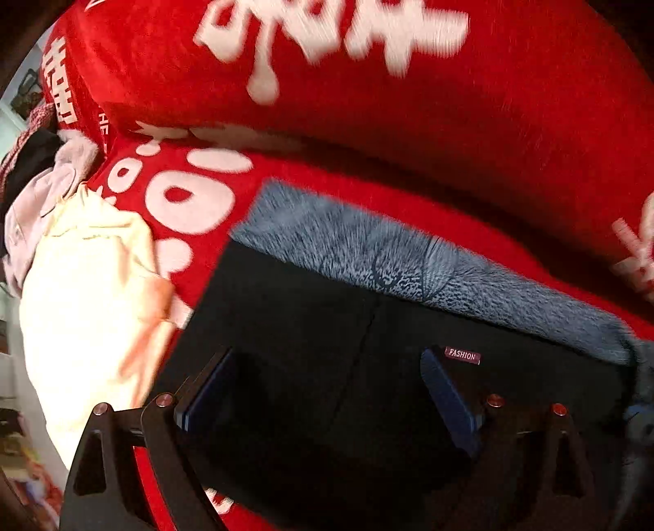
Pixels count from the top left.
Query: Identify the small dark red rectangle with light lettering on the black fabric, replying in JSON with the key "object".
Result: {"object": "clothing label"}
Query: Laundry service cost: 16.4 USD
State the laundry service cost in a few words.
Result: 16.4 USD
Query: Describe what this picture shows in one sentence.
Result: A gripper's dark jaws are over a black garment with a fuzzy grey-blue band, lying on red fabric with white patterns, with pale yellow and pink clothes to the left.
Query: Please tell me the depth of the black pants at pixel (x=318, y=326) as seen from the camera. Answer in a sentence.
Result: From where the picture was taken, the black pants at pixel (x=318, y=326) is about 119 millimeters away.
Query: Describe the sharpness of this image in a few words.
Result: Slightly soft and grainy
